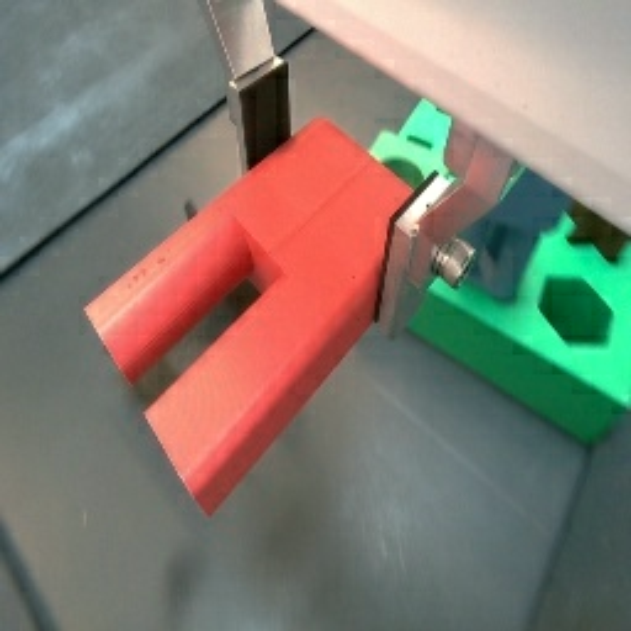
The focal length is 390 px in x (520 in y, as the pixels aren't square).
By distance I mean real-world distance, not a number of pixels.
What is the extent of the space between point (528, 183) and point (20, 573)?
1.262 feet

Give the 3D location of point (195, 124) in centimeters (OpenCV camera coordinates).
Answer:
(-14.8, -18.9, 50.4)

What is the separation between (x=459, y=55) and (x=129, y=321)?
0.350 ft

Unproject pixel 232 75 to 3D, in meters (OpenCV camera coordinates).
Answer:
(-0.028, -0.066, 0.140)

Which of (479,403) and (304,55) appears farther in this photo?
(304,55)

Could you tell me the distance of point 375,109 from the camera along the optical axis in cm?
50.0

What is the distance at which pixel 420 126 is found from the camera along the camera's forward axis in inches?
15.54

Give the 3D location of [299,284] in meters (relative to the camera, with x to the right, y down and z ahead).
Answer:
(-0.003, -0.007, 0.122)

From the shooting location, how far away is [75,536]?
0.908 ft

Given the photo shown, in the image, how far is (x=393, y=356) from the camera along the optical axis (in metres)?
0.331

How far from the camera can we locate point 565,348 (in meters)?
0.270

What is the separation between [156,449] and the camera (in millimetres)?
304

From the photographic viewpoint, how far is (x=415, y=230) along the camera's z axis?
10.6 centimetres

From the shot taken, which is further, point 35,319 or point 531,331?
point 35,319

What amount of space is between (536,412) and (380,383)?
0.122m

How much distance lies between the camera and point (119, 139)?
17.71 inches

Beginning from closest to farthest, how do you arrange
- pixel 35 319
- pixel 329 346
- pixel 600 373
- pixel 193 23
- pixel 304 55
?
pixel 329 346 → pixel 600 373 → pixel 35 319 → pixel 193 23 → pixel 304 55

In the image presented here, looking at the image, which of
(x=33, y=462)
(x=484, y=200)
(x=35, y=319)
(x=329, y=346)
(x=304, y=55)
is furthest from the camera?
(x=304, y=55)

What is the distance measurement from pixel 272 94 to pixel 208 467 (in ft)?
0.350

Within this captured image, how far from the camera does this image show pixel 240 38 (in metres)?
0.139

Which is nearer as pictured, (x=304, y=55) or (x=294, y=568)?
(x=294, y=568)

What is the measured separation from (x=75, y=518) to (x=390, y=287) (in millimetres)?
282

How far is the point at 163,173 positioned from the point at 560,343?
0.426m
